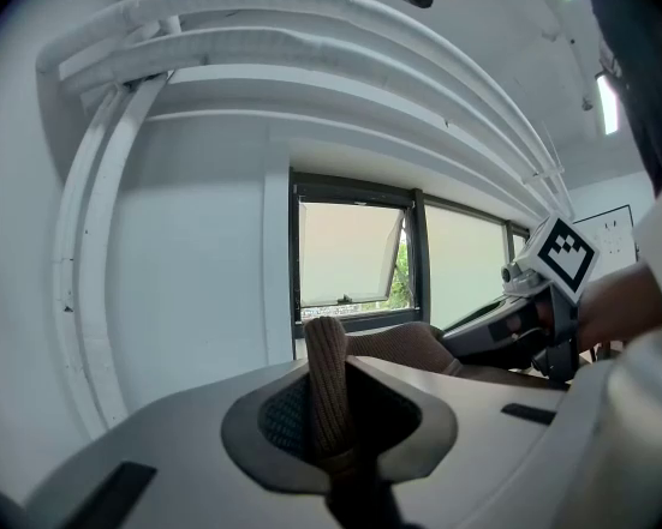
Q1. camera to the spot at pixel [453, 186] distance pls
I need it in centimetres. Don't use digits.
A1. one hundred twelve centimetres

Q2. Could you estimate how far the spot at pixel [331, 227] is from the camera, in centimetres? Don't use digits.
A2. one hundred twenty-three centimetres

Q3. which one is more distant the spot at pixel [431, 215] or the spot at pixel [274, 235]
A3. the spot at pixel [431, 215]

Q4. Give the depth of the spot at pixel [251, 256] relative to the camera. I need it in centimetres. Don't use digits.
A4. sixty-four centimetres

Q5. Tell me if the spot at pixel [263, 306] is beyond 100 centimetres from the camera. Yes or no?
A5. no

